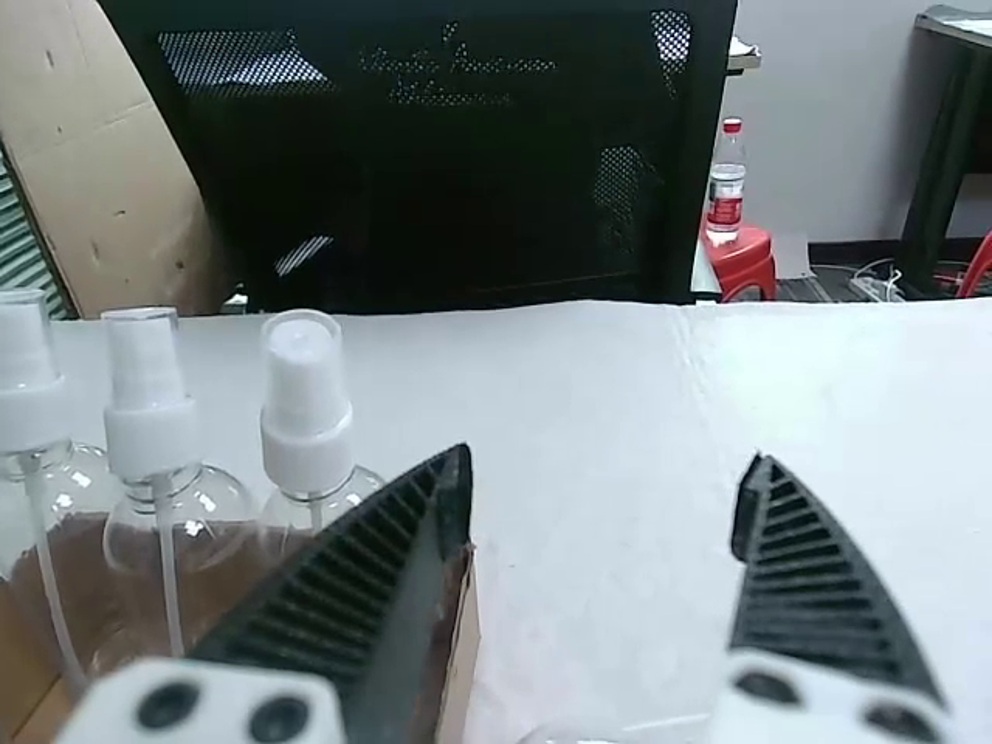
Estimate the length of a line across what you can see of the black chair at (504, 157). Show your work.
Real size ≈ 41.2 cm
Endpoints: (183, 157), (710, 157)
Apparent size = 710 − 183 = 527 px
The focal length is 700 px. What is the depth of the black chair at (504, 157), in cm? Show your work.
Depth = focal length × real size / apparent size = 700 × 41.2 / 527 = 54.7 cm
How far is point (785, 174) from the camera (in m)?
1.976
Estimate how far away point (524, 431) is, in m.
0.375
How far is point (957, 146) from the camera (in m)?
1.722
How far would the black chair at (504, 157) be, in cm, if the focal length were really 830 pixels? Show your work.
Depth = focal length × real size / apparent size = 830 × 41.2 / 527 = 64.9 cm
